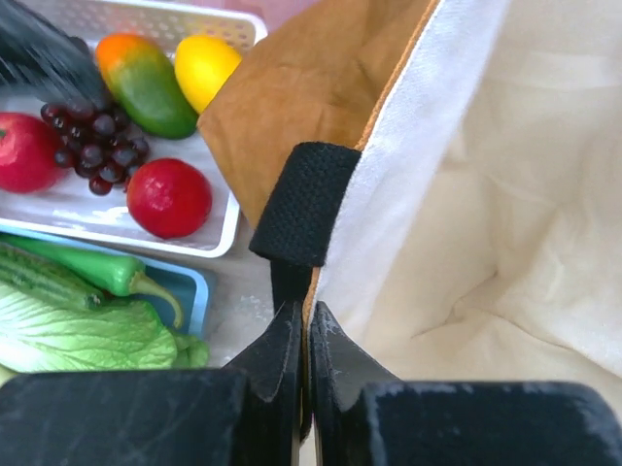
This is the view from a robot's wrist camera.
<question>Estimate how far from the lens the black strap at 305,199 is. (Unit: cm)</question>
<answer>12.5 centimetres</answer>
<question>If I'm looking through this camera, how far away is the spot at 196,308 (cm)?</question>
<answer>34.9 centimetres</answer>
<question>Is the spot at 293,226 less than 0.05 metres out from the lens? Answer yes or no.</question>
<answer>no</answer>
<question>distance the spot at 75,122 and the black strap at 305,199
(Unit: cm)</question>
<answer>33.6 centimetres</answer>
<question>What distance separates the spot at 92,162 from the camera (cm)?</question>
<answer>37.7 centimetres</answer>
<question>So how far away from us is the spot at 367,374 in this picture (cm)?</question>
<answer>8.1 centimetres</answer>
